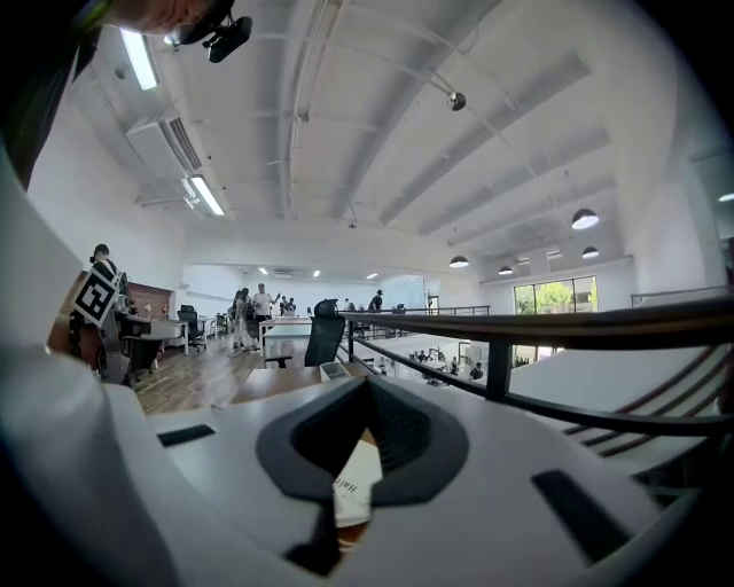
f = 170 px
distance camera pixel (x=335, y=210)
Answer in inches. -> Around 166.8 in.
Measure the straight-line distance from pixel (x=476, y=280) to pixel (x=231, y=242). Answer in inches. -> 293.5 in
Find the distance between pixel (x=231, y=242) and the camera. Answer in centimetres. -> 357.6 cm or so.
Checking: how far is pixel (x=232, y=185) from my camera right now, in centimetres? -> About 258.3 cm from the camera.
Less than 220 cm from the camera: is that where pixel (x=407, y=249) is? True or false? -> False
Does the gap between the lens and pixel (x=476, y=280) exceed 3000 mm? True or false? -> True
